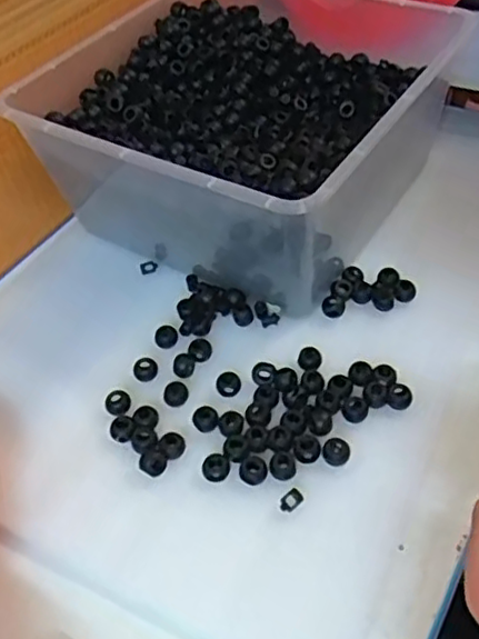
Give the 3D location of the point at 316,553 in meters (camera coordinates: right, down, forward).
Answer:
(0.046, 0.138, 0.415)

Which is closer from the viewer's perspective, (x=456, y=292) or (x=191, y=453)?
(x=191, y=453)

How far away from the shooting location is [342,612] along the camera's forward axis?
1.301 feet

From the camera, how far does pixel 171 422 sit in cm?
47.9

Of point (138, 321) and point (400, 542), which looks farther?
point (138, 321)

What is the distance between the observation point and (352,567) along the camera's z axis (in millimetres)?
411

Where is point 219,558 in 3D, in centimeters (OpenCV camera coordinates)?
(-1.1, 14.2, 42.3)

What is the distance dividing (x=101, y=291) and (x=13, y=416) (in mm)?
126

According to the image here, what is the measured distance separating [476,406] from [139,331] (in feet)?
0.838

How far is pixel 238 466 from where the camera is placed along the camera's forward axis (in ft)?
1.472

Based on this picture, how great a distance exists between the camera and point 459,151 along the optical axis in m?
0.653

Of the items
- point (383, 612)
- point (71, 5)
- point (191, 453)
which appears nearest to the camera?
point (383, 612)

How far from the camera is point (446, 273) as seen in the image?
1.849 feet

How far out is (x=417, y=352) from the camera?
498mm

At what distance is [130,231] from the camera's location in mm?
587

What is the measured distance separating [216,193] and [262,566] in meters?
0.229

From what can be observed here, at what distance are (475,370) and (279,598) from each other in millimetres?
209

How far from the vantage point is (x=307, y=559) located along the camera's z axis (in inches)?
16.29

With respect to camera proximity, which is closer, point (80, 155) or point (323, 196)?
point (323, 196)

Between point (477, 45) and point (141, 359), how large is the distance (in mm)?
557

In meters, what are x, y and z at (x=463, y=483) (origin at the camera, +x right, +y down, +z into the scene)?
(0.142, 0.103, 0.432)

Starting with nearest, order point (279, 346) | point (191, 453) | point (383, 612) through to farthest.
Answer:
point (383, 612) → point (191, 453) → point (279, 346)

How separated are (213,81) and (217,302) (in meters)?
0.228
